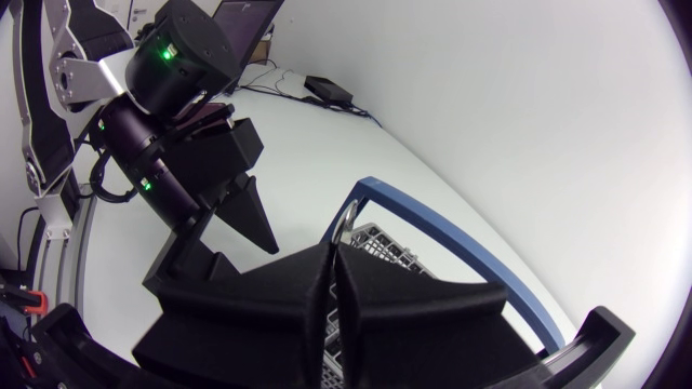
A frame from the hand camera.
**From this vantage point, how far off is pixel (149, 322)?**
Around 188mm

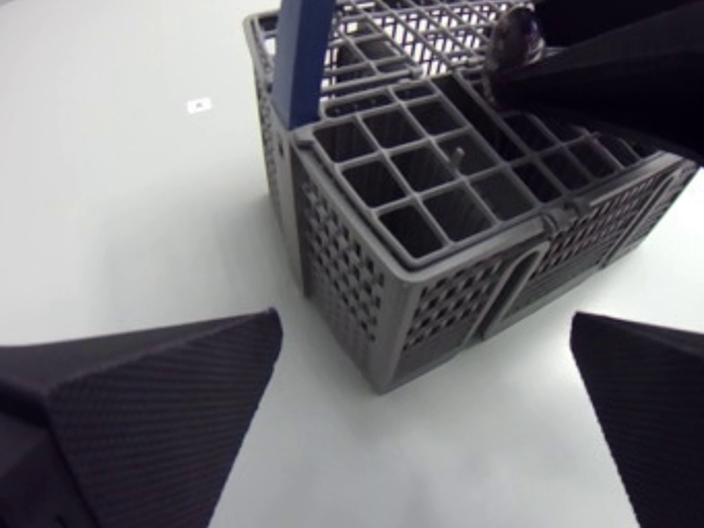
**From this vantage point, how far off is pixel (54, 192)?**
Around 278mm

